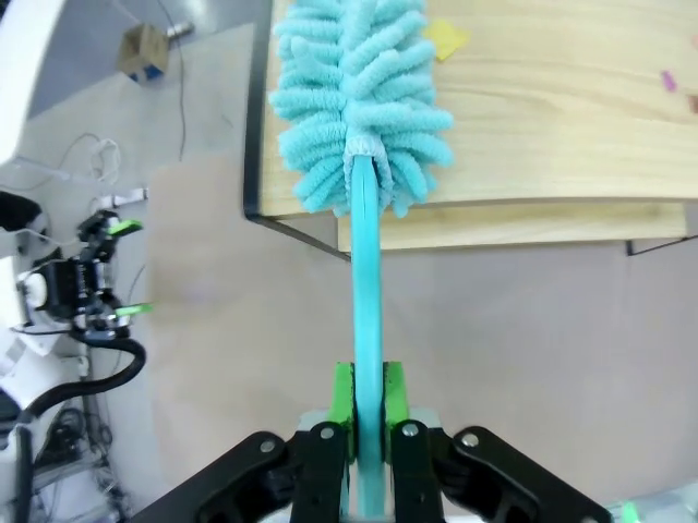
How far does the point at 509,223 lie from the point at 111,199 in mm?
2001

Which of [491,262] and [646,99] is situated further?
[491,262]

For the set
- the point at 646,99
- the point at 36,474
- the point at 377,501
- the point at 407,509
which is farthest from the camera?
the point at 36,474

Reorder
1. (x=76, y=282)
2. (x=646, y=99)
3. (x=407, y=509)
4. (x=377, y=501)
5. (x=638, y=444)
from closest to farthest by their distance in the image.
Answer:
(x=407, y=509)
(x=377, y=501)
(x=646, y=99)
(x=76, y=282)
(x=638, y=444)

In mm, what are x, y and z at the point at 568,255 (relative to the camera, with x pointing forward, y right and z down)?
(494, 312, -22)

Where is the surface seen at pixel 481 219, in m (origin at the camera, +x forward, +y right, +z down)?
(0.371, 0.133, -0.051)

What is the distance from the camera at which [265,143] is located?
0.227 metres

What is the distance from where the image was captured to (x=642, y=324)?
45.9 cm

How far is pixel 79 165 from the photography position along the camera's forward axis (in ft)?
6.120

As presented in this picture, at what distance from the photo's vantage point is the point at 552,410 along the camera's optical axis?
48.5 centimetres

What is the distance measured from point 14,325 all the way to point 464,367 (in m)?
0.568

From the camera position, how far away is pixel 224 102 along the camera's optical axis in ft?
5.436

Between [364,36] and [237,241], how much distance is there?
0.510 m

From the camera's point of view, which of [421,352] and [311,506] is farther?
[421,352]

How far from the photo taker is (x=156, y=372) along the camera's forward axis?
62.9cm

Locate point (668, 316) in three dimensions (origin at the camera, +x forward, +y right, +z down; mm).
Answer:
(449, 483, 69)

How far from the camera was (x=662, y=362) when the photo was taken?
44.6 centimetres

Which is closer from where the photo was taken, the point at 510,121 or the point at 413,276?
the point at 510,121

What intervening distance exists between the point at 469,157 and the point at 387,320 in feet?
1.210

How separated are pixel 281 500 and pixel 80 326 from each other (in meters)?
0.430

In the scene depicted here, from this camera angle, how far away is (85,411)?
1666 mm

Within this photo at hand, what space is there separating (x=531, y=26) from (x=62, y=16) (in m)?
3.612

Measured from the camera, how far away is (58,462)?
141.5cm
